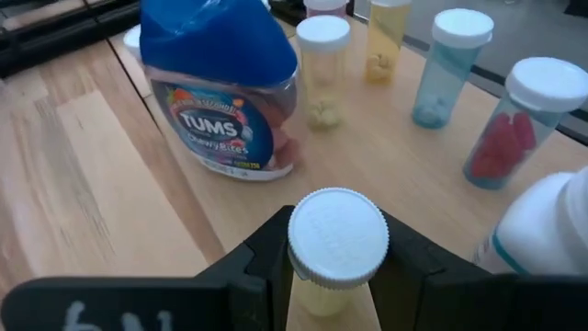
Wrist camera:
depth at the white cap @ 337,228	78 millimetres.
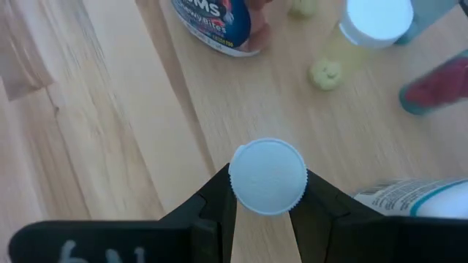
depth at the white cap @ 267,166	86 millimetres.
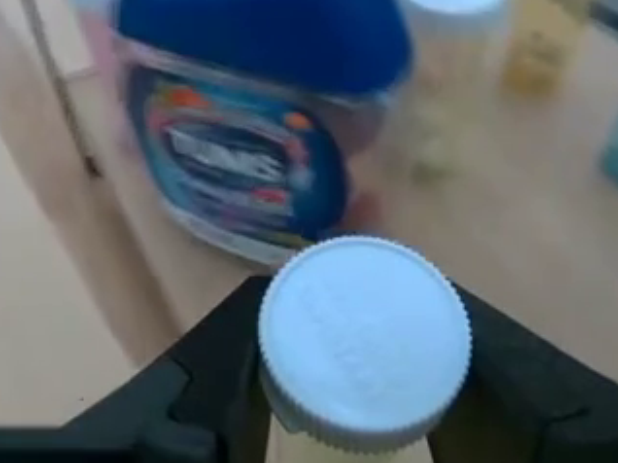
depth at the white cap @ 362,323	78 millimetres.
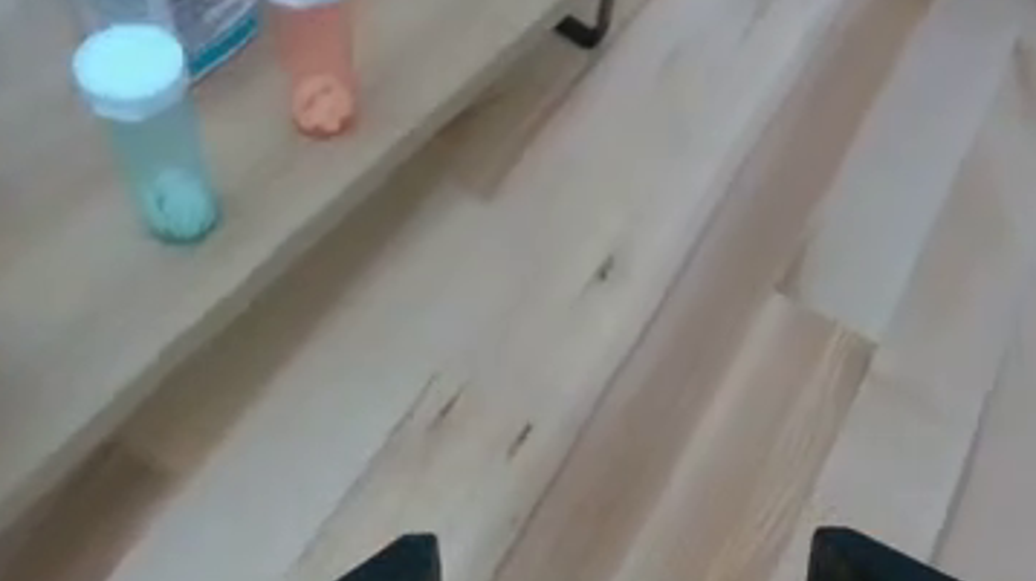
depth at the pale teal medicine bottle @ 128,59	235 millimetres.
